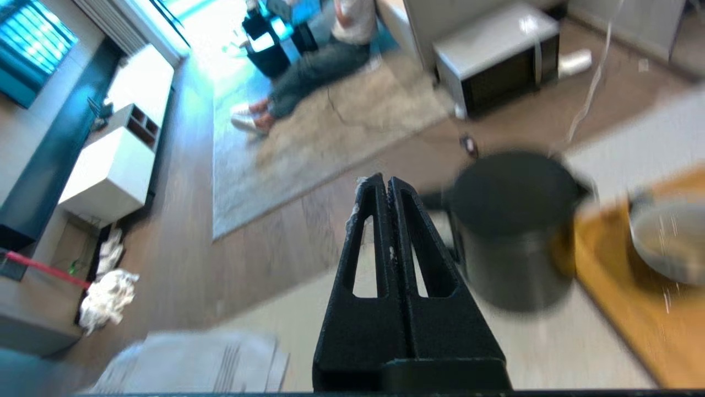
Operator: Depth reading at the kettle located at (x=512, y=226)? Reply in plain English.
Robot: I'd estimate 0.32 m.
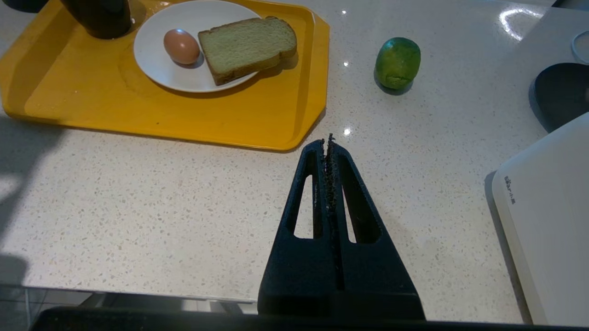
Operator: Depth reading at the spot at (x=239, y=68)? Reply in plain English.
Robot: I'd estimate 0.40 m.
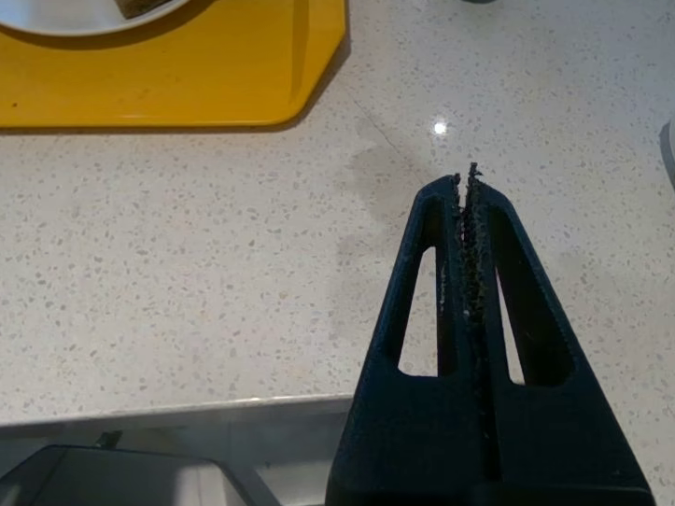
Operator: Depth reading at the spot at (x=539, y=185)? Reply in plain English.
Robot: I'd estimate 0.37 m.
